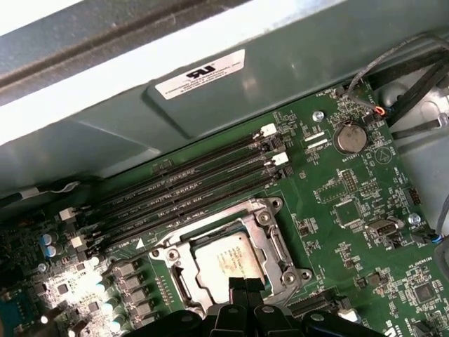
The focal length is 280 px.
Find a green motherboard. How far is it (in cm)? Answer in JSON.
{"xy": [122, 254], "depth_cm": 20.2}
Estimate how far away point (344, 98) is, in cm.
20.0
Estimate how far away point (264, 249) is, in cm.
19.3
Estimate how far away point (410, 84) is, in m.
0.21
